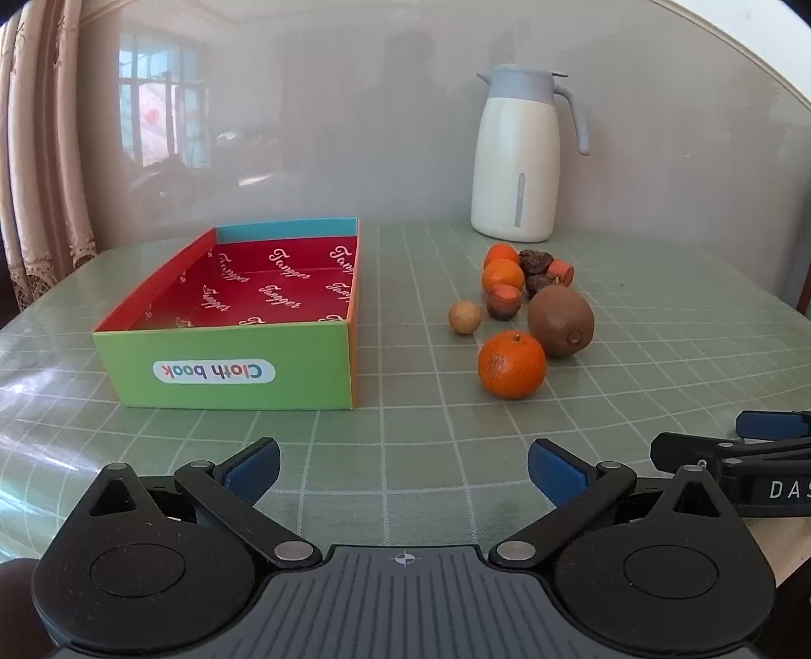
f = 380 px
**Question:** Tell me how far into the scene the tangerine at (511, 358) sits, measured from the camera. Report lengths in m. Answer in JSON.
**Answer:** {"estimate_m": 0.213}

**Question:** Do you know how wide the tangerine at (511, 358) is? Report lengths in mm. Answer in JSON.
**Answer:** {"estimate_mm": 42}

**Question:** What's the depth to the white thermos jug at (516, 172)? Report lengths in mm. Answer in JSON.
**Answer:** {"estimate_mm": 461}

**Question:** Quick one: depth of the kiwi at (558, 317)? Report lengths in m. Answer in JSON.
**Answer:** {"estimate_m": 0.245}

